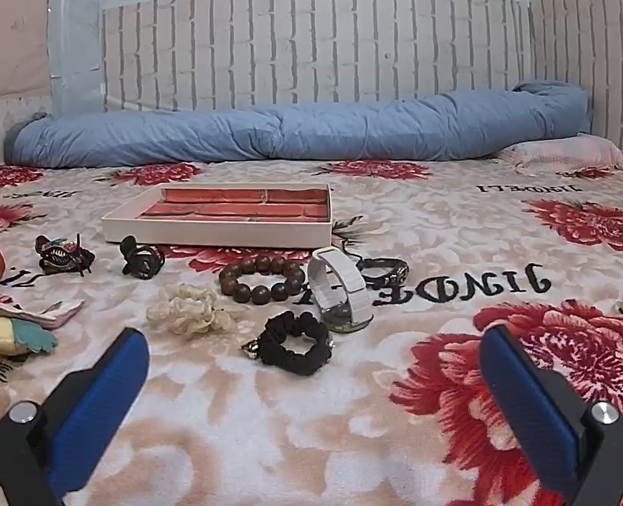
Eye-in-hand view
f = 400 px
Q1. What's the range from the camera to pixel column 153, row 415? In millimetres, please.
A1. 223 mm

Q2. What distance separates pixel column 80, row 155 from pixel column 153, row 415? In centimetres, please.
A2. 116.8 cm

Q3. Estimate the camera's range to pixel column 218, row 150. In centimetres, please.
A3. 111.9 cm

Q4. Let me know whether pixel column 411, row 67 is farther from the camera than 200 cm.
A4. No

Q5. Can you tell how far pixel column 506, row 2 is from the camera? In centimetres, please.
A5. 130.0 cm

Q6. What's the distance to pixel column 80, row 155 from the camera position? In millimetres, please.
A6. 1109 mm

